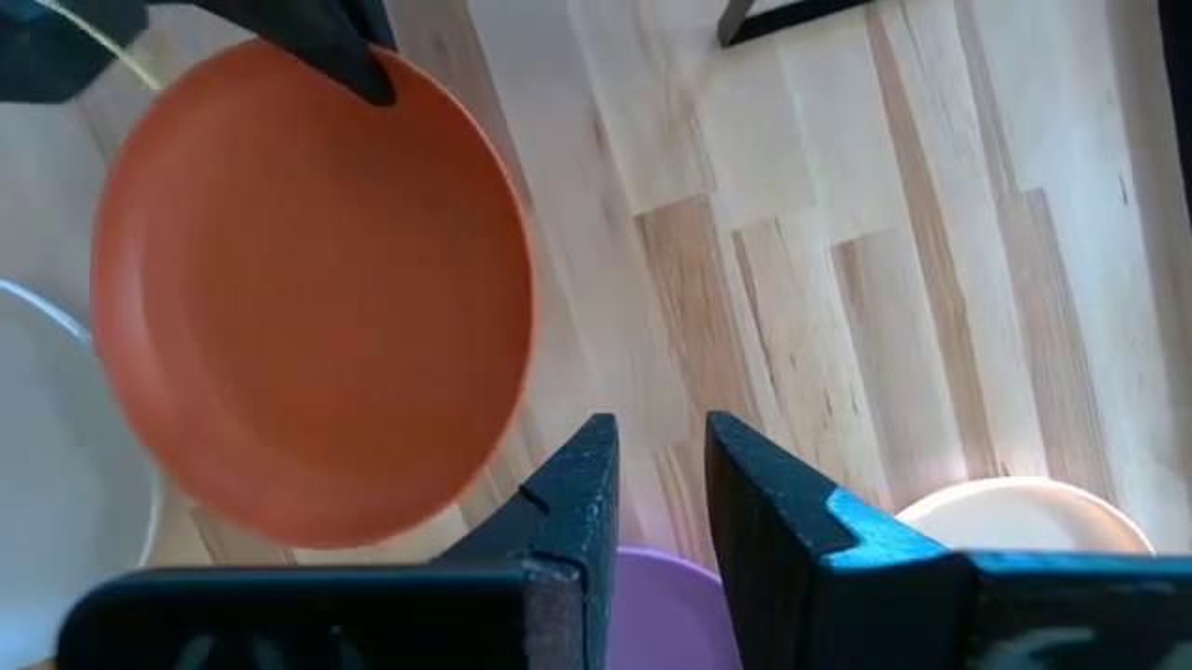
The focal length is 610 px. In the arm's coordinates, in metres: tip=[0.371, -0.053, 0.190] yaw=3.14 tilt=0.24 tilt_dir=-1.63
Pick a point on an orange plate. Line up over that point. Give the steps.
Orange plate: pixel (311, 278)
Where the gripper would land: (624, 326)
Error right in the image ≈ -0.135 m
Error up in the image ≈ 0.027 m
Image right, in the arm's axes = (cos(yaw), sin(yaw)) = (cos(3.14), sin(3.14)) = (-1.000, 0.002)
Image up, in the arm's axes = (-sin(yaw), cos(yaw)) = (-0.002, -1.000)
Move = error right × image right + error up × image up = -0.135 × (-1.000, 0.002) + 0.027 × (-0.002, -1.000) = (0.135, -0.027) m
Target = tip + move = (0.371, -0.053) + (0.135, -0.027) = (0.506, -0.080) m
Length of the move = √(0.135² + (-0.027)²) = 0.138 m
Already lined up (within 0.02 m)? 0.138 ≥ 0.02, so no
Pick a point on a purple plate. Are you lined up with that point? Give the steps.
Purple plate: pixel (673, 624)
Where the gripper would land: (624, 326)
Error right in the image ≈ 0.027 m
Error up in the image ≈ -0.165 m
Image right, in the arm's axes = (cos(yaw), sin(yaw)) = (cos(3.14), sin(3.14)) = (-1.000, 0.002)
Image up, in the arm's axes = (-sin(yaw), cos(yaw)) = (-0.002, -1.000)
Move = error right × image right + error up × image up = 0.027 × (-1.000, 0.002) + (-0.165) × (-0.002, -1.000) = (-0.027, 0.165) m
Target = tip + move = (0.371, -0.053) + (-0.027, 0.165) = (0.344, 0.112) m
Length of the move = √((-0.027)² + 0.165²) = 0.167 m
Lined up (within 0.02 m)? 0.167 ≥ 0.02, so no
